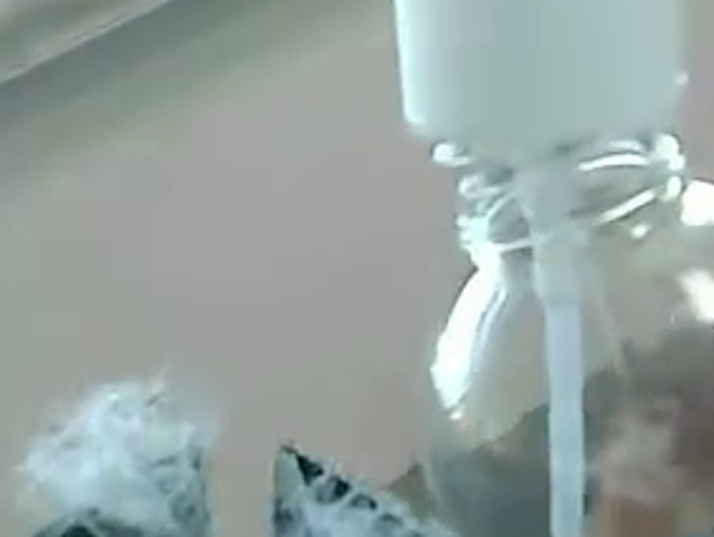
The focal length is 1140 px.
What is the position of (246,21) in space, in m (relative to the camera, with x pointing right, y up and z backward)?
(-0.048, 0.108, -0.499)

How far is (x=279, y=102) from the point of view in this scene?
511 mm

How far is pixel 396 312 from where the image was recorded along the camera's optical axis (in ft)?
1.776

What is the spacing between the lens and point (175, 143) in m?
0.494

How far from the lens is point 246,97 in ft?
1.657

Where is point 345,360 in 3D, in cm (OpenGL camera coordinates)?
(-0.5, -4.3, -53.2)

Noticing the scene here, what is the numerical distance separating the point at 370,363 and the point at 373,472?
0.052 m

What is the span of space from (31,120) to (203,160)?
76 mm

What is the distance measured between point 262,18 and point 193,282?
0.120 metres

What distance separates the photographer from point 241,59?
50.2cm

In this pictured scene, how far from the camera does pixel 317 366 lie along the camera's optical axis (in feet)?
1.731

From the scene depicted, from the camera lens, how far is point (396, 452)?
0.545 metres

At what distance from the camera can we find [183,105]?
0.494m

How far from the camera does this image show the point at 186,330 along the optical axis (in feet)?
1.647

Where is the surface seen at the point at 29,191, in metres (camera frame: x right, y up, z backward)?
(-0.137, 0.032, -0.471)
